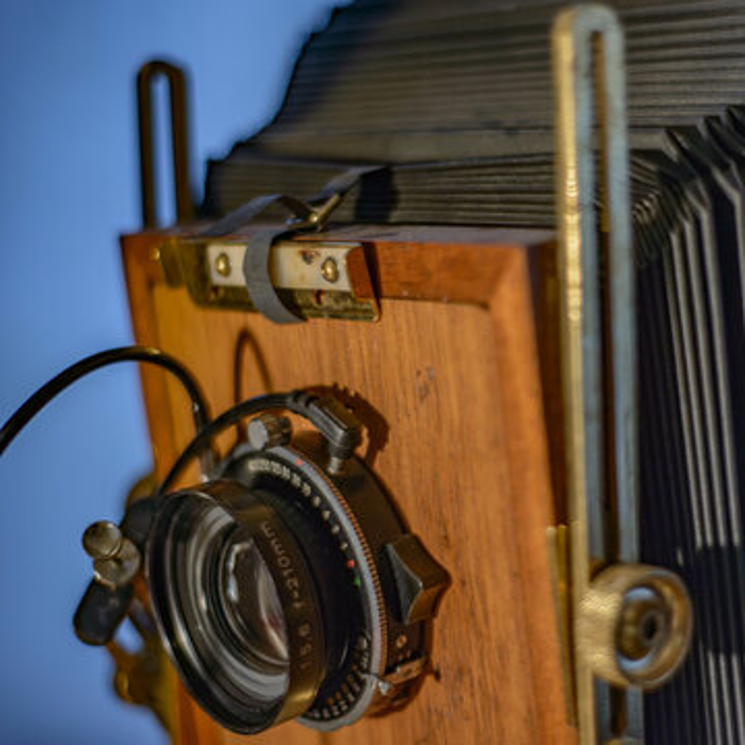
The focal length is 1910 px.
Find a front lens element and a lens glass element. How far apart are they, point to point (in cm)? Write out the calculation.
Front lens element: at (236, 605), depth ~ 46.2 cm
Lens glass element: at (224, 607), depth ~ 46.1 cm
Difference across the image ~ 0.3 cm
Depth difference = 46.2 - 46.1 = 0.1 cm
Distance = sqrt(difference across the image**2 + depth difference**2) = sqrt(0.3**2 + 0.1**2) = 0.3 cm
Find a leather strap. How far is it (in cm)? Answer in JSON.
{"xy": [276, 234], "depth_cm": 43.1}
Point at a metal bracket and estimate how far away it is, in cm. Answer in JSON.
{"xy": [288, 272], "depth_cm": 42.6}
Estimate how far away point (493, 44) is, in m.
0.463
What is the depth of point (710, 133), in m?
0.393
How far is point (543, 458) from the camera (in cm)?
38.1
